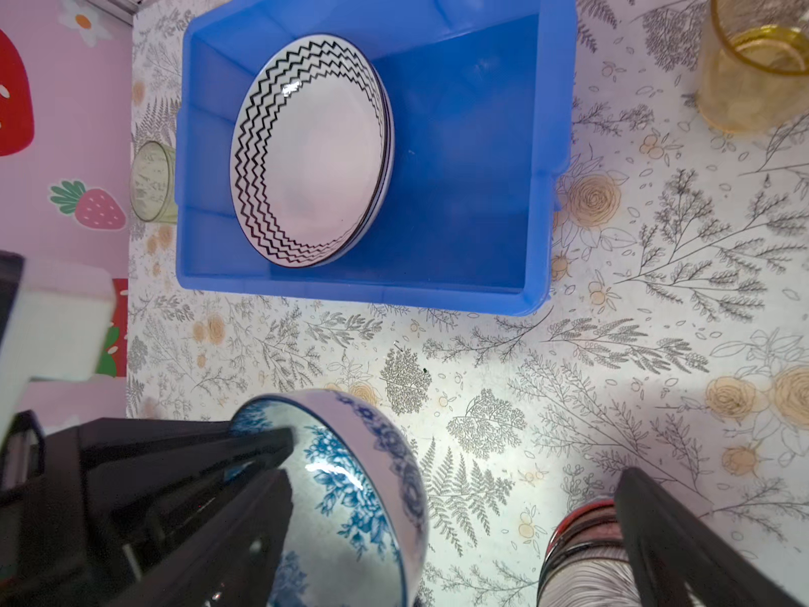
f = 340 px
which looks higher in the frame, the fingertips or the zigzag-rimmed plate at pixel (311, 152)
the zigzag-rimmed plate at pixel (311, 152)
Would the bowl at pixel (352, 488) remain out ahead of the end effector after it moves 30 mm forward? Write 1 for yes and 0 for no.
1
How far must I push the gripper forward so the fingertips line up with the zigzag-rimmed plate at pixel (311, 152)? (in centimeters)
33.2
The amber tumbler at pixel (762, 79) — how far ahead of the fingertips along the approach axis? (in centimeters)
12.0
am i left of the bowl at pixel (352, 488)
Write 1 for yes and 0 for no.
0
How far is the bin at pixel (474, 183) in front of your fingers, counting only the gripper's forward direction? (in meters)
0.253
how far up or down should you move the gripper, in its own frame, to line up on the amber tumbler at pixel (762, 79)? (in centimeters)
up: 10.1
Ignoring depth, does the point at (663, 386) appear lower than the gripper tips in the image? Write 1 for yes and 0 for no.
0
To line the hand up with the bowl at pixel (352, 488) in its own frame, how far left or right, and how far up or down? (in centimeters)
left: 5.6, then down: 9.2
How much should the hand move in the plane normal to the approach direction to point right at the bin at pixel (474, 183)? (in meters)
right: 0.021, then up: 0.034
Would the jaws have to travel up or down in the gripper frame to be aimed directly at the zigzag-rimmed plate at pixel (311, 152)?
up
